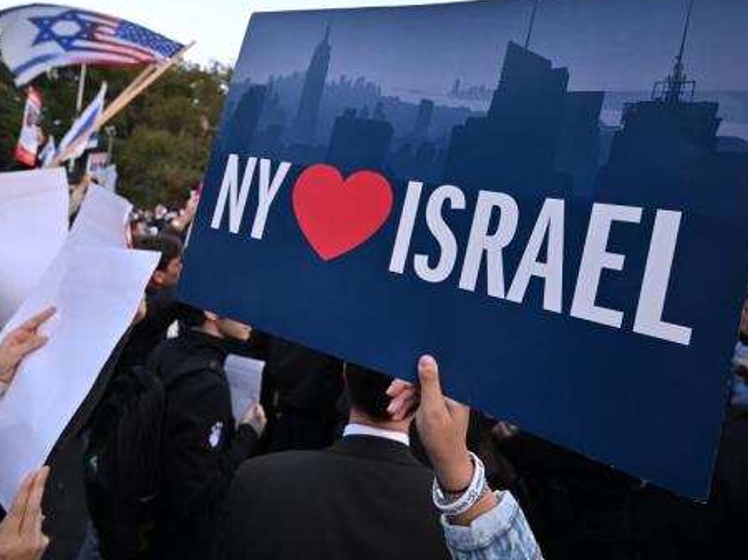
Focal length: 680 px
What's the depth to the white beaded bracelet at 463,496? Roughly is fine. Say it as you would aloud.
Answer: twenty-nine inches
What's the distance from my viewpoint to the surface at 607,17? Roughly is fine. Say it as you would aloud.
Answer: thirty-one inches
camera to the large blue sign at 513,199 distance pls
Roughly is fine. Say it as you would aloud.
Answer: thirty-one inches
Estimate the distance between the camera and the white paper sheet at 65,358. Roughly is fine. Say it as you would aloud.
Answer: thirty-five inches
What distance is the surface at 556,118 from the camera at? Roughly is fine. Say it as you would aloud.
Answer: thirty-one inches
Find the real distance, not the image one, between the large blue sign at 513,199 and the white beaded bracelet at 463,496. Roughly is fine. Say it as you would aloud.
Answer: thirteen inches
